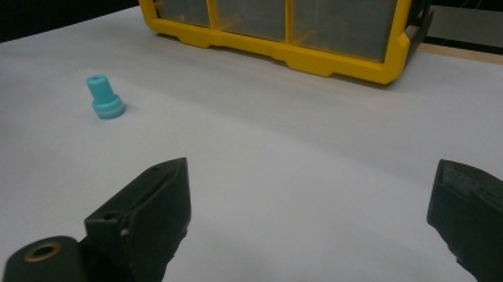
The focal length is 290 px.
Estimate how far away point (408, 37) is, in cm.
29.1
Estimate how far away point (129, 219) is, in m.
0.064
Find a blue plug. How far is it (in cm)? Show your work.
Location: (107, 103)
Edges: (92, 104), (112, 91)
Apparent size = sqrt((112 - 92)**2 + (104 - 91)**2) = 24 px
Physical size ~ 2.3 cm
Distance from the camera = focal length * physical size / apparent size = 290 * 2.3 / 24 = 27.8 cm
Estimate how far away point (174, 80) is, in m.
0.339
